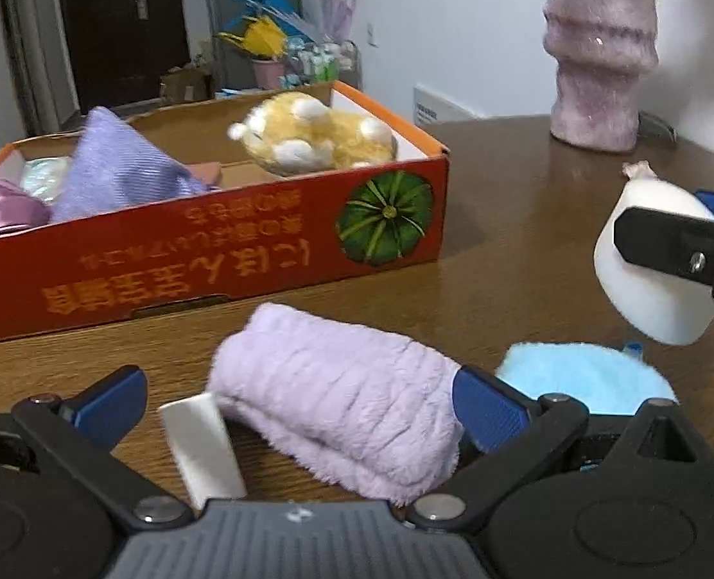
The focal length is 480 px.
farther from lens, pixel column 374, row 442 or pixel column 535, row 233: pixel column 535, row 233
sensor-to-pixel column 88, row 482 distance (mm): 62
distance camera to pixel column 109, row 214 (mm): 211
